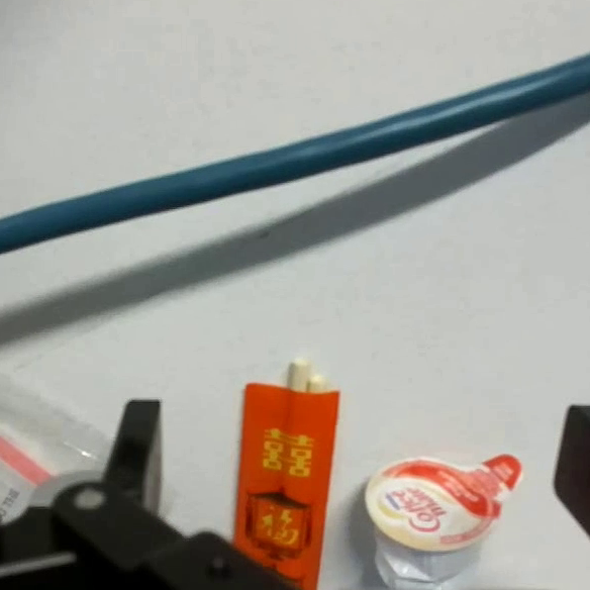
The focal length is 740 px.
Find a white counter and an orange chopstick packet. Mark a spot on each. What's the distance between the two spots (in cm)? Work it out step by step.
White counter: pixel (477, 318), depth ≈ 20.2 cm
Orange chopstick packet: pixel (285, 480), depth ≈ 22.3 cm
Offset in the image plane ≈ 7.0 cm
Depth offset = 22.3 - 20.2 = 2.1 cm
Distance = √(offset in the image plane² + depth offset²) = √(7.0² + 2.1²) = 7.3 cm
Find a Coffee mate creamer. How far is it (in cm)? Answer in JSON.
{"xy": [433, 521], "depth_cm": 19.8}
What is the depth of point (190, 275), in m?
0.21
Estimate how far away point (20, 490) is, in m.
0.23
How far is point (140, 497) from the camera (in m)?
0.12
